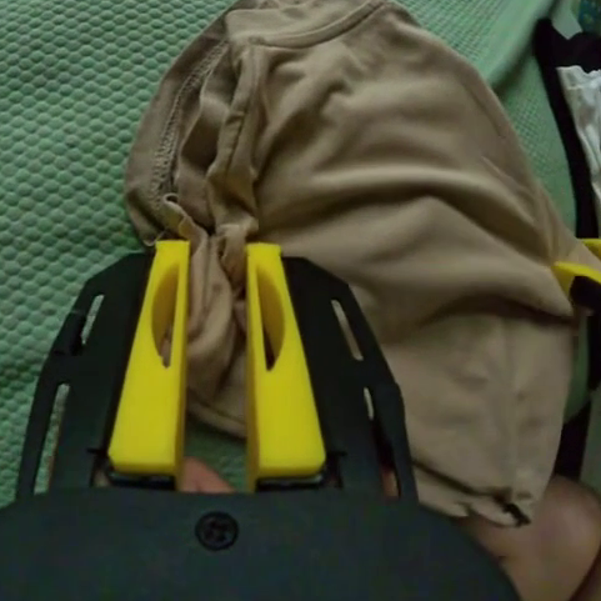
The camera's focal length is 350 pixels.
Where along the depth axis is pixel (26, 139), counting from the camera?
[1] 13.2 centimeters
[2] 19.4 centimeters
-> 1
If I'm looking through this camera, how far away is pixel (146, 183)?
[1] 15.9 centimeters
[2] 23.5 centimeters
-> 1
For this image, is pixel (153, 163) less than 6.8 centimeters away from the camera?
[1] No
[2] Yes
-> 1
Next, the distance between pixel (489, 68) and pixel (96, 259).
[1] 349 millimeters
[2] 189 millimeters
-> 1
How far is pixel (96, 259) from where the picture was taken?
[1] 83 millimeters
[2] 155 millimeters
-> 2
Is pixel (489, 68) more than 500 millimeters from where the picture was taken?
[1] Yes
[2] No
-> 2
